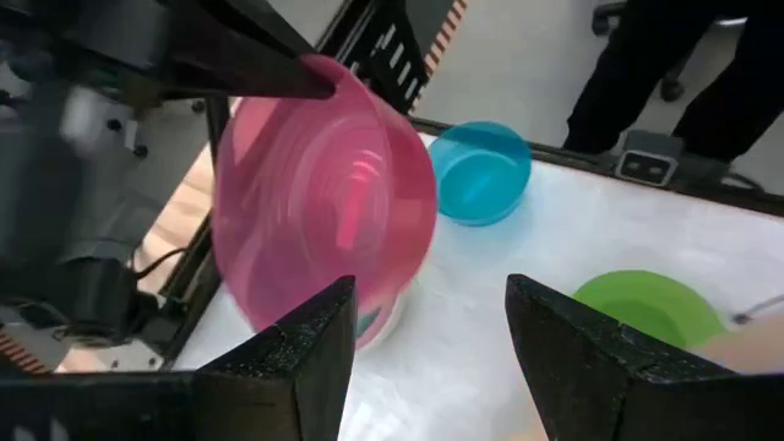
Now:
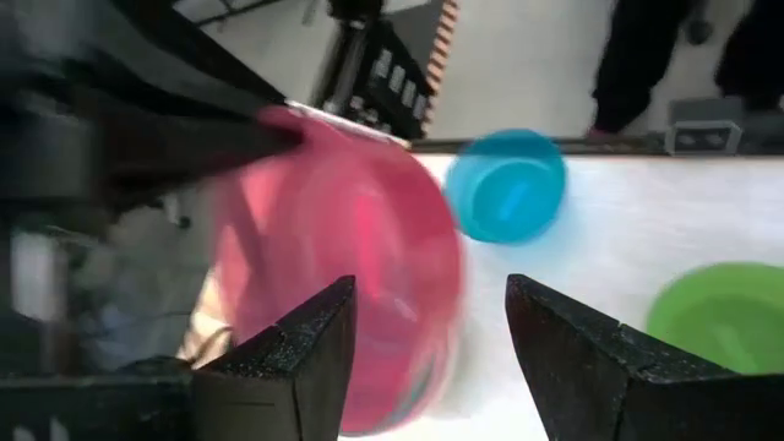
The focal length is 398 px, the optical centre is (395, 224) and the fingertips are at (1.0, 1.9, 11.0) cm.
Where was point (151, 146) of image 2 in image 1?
[209, 47]
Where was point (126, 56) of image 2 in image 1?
out of view
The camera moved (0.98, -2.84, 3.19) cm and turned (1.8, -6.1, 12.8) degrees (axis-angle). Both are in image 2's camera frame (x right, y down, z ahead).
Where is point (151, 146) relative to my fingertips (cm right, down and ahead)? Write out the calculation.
Same point in image 1: (209, 47)
Lens distortion: small
Without the rotation = (209, 47) rotated by (-1.8, 6.1, -12.8) degrees = (229, 108)
Disparity in x = 229 − 151 = 78 px
Pixels from centre = 229 − 395 = -166 px
Depth = (focal length × move right − pixels from centre × move ahead) ÷ disparity = (398 × 0.98 − (-166) × 3.19) ÷ 78 = (390.04 − (-529.54)) ÷ 78 = 919.58 ÷ 78 = 11.8 cm
Right of the camera = (x − centre x) × depth ÷ focal length = (151 − 395) × 11.8 ÷ 398 = -7.2 cm
Down from the camera = (y − centre y) × depth ÷ focal length = (146 − 224) × 11.8 ÷ 398 = -2.3 cm
Offset = (right, down, depth) − fingertips = (-7.2, -2.3, 11.8) − (1.0, 1.9, 11.0) = (-8.2, -4.2, 0.8) cm
Between the fingers? no
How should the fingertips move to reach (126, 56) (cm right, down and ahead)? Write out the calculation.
Same point in image 1: out of view, so can't triangulate
Depth by eye ≈ 11.7 cm
Right of the camera = (x − centre x) × depth ÷ focal length = (126 − 395) × 11.7 ÷ 398 = -7.9 cm
Down from the camera = (y − centre y) × depth ÷ focal length = (56 − 224) × 11.7 ÷ 398 = -4.9 cm
Offset = (right, down, depth) − fingertips = (-7.9, -4.9, 11.7) − (1.0, 1.9, 11.0) = (-8.9, -6.8, 0.7) cm
Between the fingers? no
